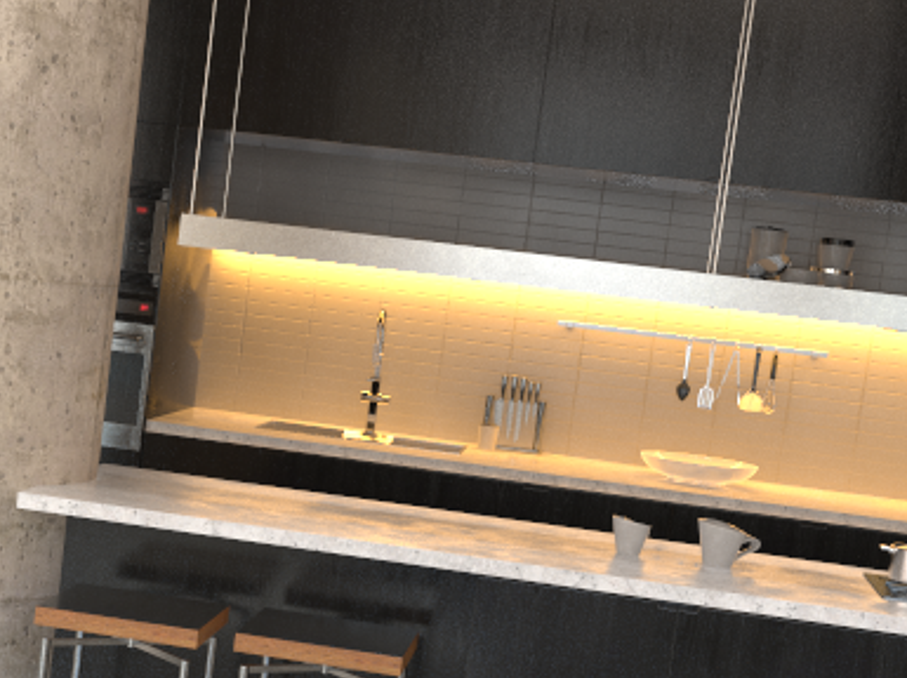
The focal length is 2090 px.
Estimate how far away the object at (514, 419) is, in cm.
928.9
